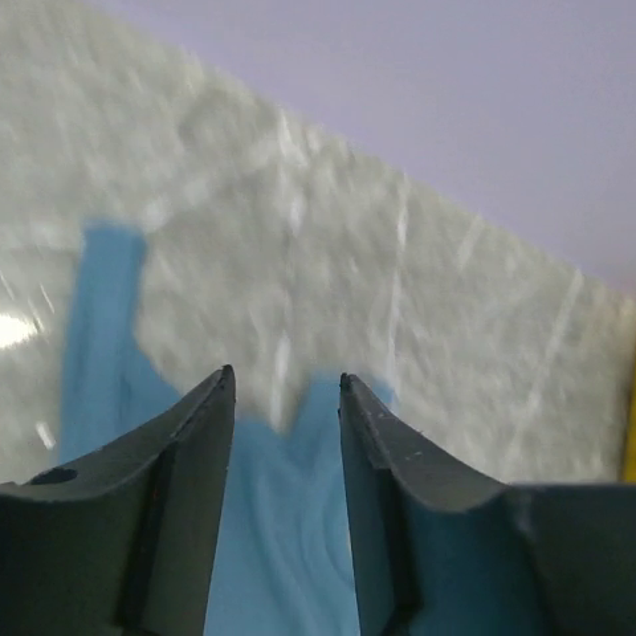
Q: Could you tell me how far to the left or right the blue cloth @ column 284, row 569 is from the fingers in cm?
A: left: 1.1 centimeters
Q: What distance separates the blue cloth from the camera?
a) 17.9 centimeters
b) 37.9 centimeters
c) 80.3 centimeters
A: b
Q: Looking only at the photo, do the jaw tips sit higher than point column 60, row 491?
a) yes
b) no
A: a
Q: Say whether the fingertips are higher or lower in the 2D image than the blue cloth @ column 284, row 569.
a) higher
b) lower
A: a
